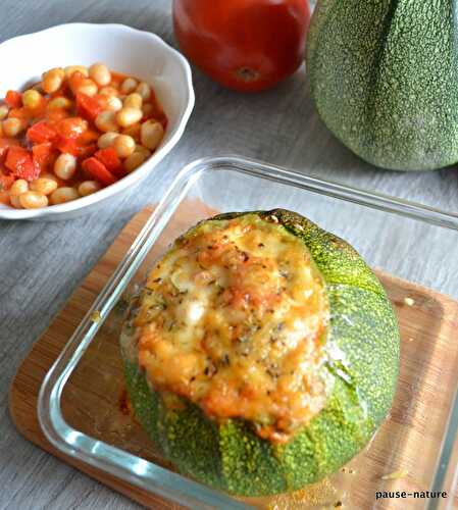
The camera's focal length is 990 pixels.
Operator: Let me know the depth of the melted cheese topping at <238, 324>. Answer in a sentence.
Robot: Relative to the camera, the melted cheese topping at <238, 324> sits at a depth of 13.3 inches.
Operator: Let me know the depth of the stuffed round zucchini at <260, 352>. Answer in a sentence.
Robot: Relative to the camera, the stuffed round zucchini at <260, 352> sits at a depth of 13.1 inches.
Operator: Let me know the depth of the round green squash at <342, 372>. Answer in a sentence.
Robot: Relative to the camera, the round green squash at <342, 372> sits at a depth of 13.3 inches.
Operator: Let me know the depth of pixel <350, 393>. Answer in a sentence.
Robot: Relative to the camera, pixel <350, 393> sits at a depth of 13.4 inches.
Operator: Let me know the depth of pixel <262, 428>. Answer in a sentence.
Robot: Relative to the camera, pixel <262, 428> sits at a depth of 12.9 inches.
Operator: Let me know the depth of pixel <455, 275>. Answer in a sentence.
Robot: Relative to the camera, pixel <455, 275> sits at a depth of 16.4 inches.
